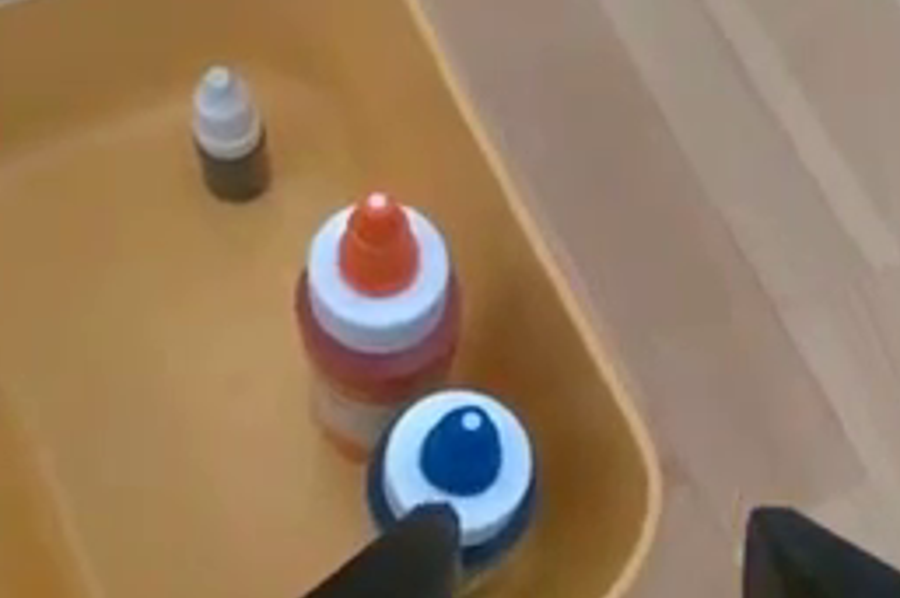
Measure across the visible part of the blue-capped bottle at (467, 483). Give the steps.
True span ≈ 3.1 cm
Edge pixels: (390, 428), (526, 526)
Apparent span = √((526 − 390)² + (526 − 428)²) = 168 px
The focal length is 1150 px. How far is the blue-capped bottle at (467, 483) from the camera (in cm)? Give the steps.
Depth = focal length × true span ÷ apparent span = 1150 × 3.1 ÷ 168 = 21.2 cm
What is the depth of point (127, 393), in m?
0.304
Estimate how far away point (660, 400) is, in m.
0.320
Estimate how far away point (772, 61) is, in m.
0.360
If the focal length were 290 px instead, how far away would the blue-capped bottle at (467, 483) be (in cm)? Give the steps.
Depth = focal length × true span ÷ apparent span = 290 × 3.1 ÷ 168 = 5.4 cm
